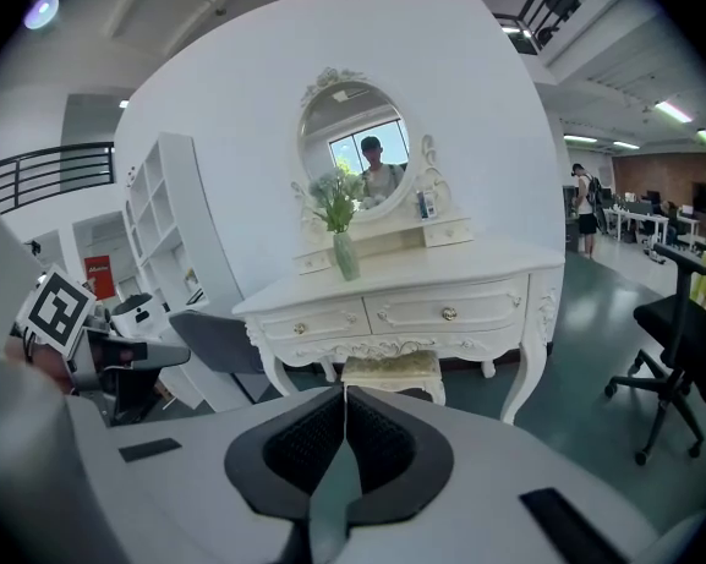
[INFO] the dressing table at column 452, row 308 camera range (centimeters): 38
[INFO] camera-to-spot at pixel column 428, row 279 distance (centimeters): 38
[INFO] shallower of the spot at pixel column 376, row 330 and the spot at pixel column 220, row 251: spot at pixel column 376, row 330
